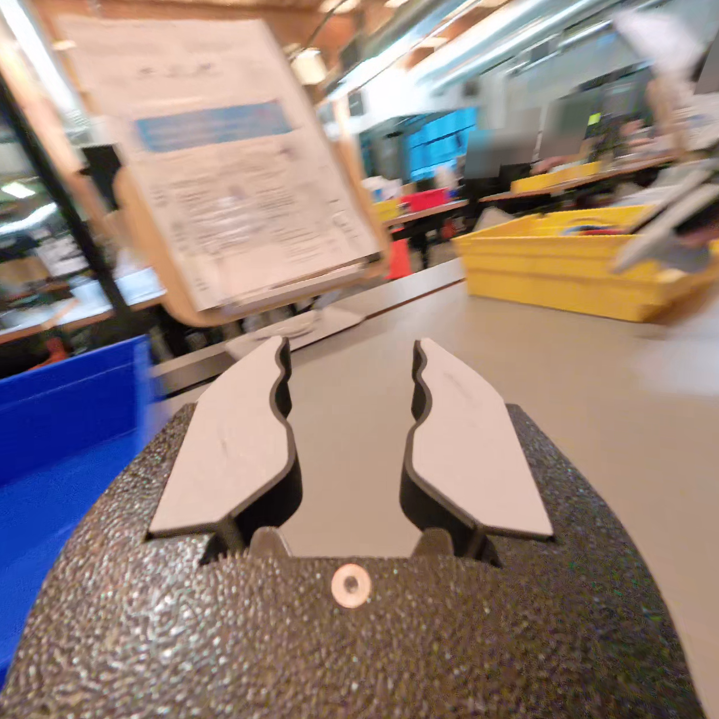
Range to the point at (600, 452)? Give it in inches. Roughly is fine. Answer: approx. 9 in
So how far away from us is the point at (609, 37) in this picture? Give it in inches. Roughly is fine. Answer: approx. 203 in
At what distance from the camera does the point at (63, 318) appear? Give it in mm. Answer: approx. 1343 mm
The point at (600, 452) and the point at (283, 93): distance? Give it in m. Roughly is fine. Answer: approx. 0.63 m
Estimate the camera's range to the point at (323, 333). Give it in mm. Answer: approx. 550 mm
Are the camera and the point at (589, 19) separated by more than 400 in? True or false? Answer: false
